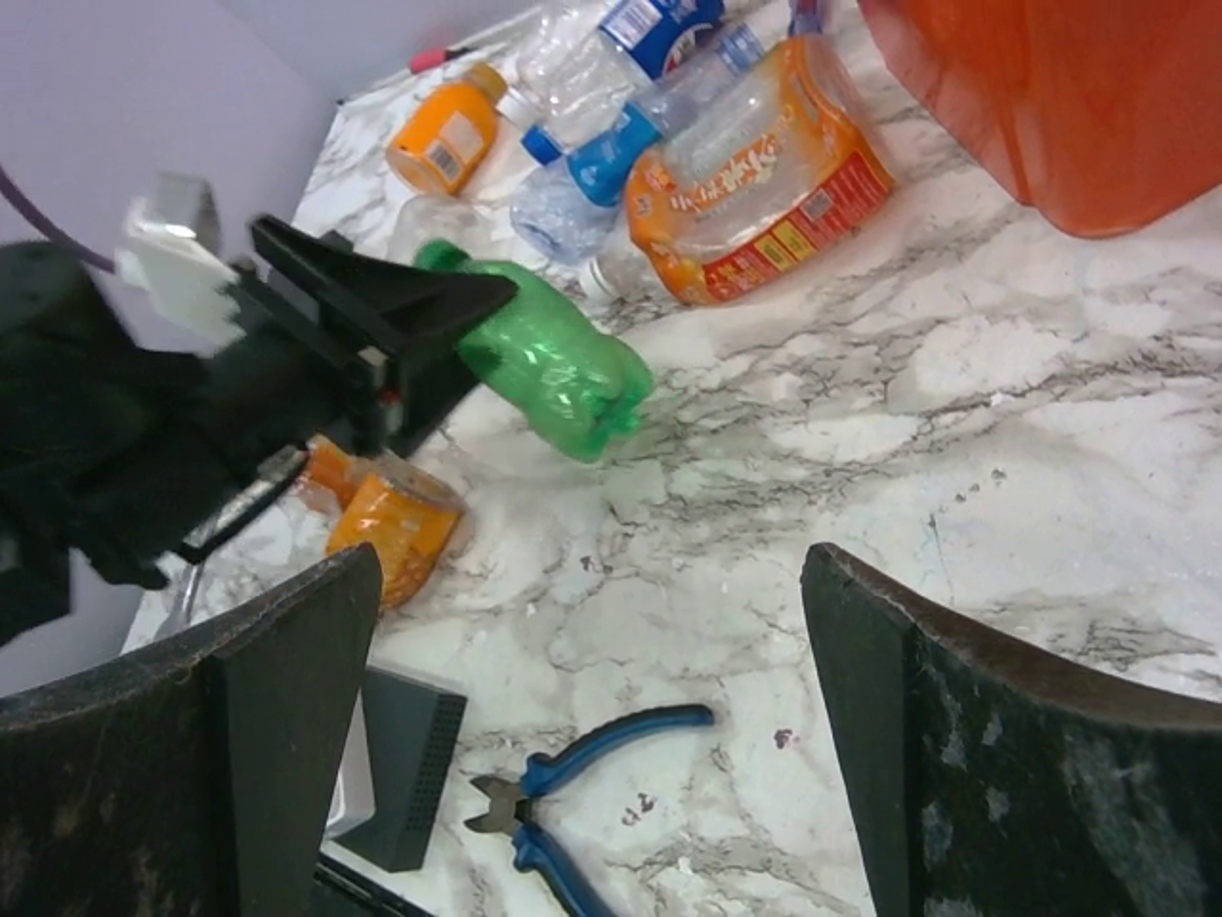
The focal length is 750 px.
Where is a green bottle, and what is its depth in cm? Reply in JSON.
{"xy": [579, 383], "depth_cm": 35.8}
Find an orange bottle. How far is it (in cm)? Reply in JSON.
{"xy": [447, 138], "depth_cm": 61.8}
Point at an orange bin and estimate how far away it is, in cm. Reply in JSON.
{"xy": [1083, 104], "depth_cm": 27.9}
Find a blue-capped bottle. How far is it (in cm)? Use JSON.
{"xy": [566, 205], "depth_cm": 51.4}
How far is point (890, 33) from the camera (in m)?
0.402
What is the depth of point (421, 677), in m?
0.482
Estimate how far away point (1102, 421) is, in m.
0.319
